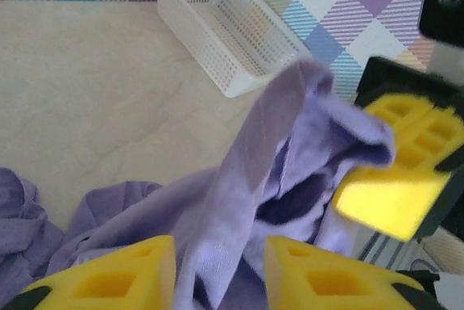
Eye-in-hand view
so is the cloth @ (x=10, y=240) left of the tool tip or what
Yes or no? yes
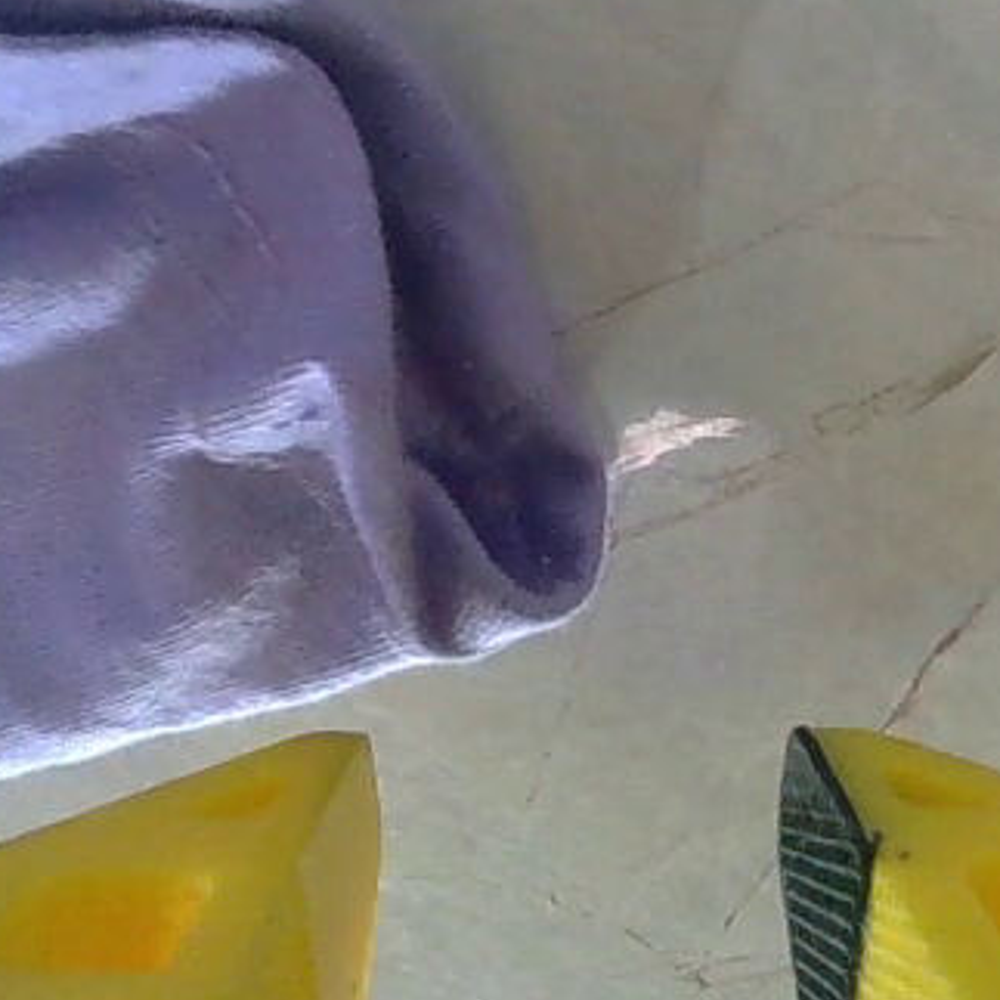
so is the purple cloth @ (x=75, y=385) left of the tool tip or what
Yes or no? yes
